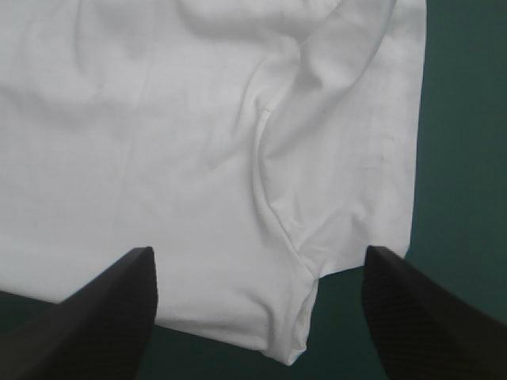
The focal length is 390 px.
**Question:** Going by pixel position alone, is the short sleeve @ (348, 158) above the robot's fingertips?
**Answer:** yes

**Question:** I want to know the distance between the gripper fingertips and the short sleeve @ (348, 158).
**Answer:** 173 millimeters

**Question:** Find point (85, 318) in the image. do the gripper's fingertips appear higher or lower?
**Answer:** higher

